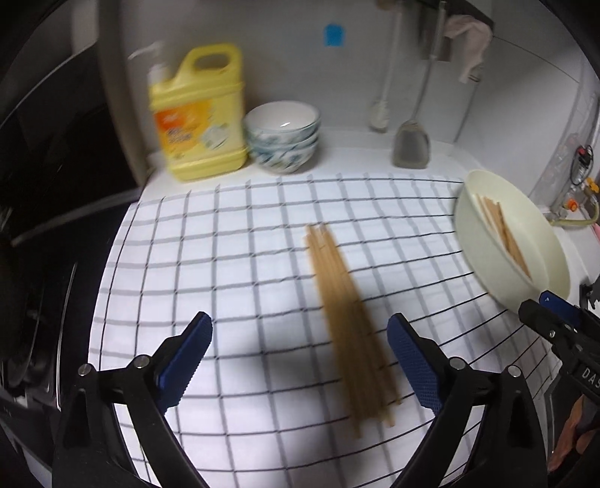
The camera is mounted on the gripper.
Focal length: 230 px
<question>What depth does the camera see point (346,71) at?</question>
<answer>Around 31.8cm</answer>
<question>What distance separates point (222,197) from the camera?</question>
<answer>Around 31.4cm</answer>
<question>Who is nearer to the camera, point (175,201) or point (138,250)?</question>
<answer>Point (138,250)</answer>
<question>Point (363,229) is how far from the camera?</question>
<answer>Around 30.5cm</answer>
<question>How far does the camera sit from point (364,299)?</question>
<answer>Around 24.2cm</answer>
